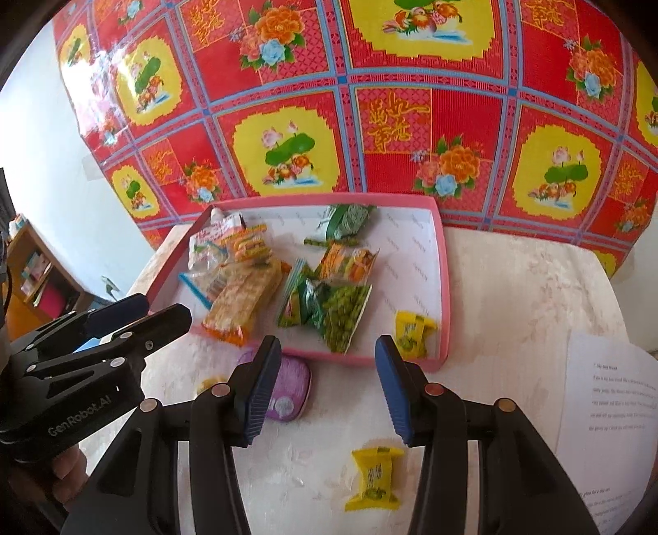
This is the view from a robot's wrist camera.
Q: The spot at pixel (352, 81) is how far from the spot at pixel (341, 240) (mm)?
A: around 146 mm
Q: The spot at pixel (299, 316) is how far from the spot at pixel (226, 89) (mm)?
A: around 228 mm
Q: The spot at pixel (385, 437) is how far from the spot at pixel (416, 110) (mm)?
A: around 253 mm
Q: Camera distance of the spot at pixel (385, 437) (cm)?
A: around 13.9 cm
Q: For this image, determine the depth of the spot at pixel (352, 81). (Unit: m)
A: around 0.167 m
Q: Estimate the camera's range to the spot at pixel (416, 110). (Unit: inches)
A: around 6.9 in
